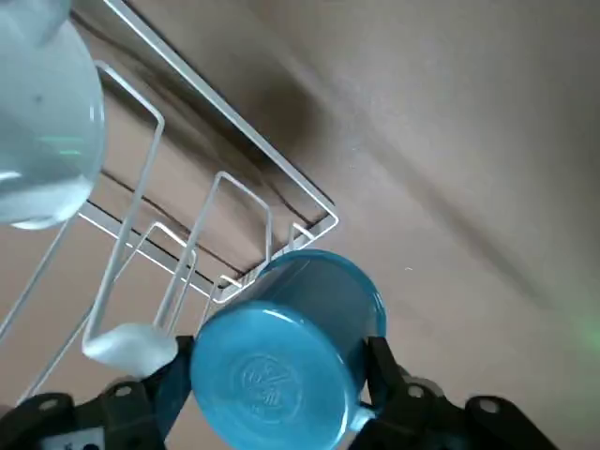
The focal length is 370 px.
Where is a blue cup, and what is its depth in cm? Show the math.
Location: (277, 374)
Endpoints: (194, 350), (364, 350)
Apparent size = 364 − 194 = 170 px
Real size ≈ 6.3 cm
Distance = focal length × real size ÷ apparent size = 370 × 6.3 ÷ 170 = 13.7 cm
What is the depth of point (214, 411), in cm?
13.8
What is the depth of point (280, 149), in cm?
23.8
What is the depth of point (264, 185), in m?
0.255
